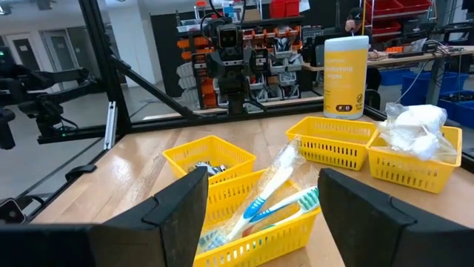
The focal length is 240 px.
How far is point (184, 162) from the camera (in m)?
0.470
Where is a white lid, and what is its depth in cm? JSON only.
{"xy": [346, 44], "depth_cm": 59.5}
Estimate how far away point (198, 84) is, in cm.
272.2
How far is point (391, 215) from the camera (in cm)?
6.2
